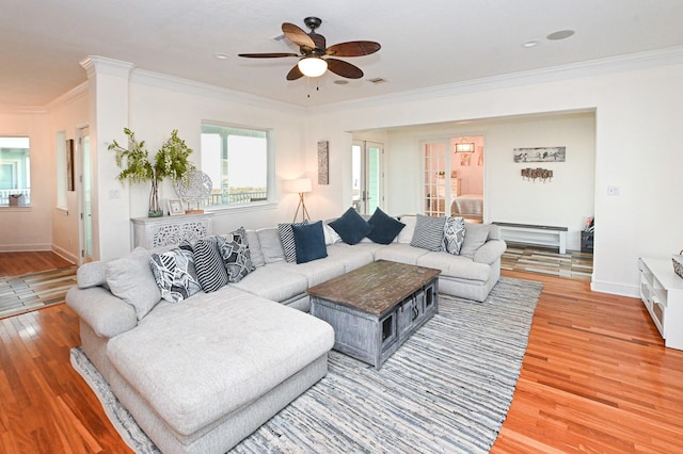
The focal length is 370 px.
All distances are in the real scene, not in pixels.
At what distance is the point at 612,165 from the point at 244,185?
5.27 m

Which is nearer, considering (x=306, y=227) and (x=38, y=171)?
(x=306, y=227)

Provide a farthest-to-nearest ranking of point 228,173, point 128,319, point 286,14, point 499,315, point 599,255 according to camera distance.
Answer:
point 228,173, point 599,255, point 499,315, point 286,14, point 128,319

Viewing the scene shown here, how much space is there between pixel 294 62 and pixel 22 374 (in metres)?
3.93

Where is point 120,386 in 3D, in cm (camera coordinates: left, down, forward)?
(137, 98, 227)

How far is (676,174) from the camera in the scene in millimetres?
4062

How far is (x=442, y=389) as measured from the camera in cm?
249

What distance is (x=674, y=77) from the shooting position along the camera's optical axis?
13.1 feet

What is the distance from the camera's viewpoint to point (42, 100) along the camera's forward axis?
6.42 metres

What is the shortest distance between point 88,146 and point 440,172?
22.4 feet

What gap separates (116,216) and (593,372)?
16.7 feet

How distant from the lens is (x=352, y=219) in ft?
17.2

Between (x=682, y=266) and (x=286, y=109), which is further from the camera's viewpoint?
(x=286, y=109)

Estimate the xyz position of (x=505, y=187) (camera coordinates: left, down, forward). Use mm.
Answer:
(-3395, -829, 7609)

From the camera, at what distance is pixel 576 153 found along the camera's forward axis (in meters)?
6.82

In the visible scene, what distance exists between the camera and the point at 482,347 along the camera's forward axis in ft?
10.1

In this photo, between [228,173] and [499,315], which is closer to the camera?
[499,315]

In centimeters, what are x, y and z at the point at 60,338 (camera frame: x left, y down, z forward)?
(255, 101, 333)

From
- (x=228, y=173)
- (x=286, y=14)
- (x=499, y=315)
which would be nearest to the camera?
(x=286, y=14)

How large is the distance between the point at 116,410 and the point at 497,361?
8.77 feet

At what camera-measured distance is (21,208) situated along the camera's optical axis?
7180 mm

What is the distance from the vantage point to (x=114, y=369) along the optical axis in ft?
7.62

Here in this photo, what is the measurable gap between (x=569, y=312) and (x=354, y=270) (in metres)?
2.31
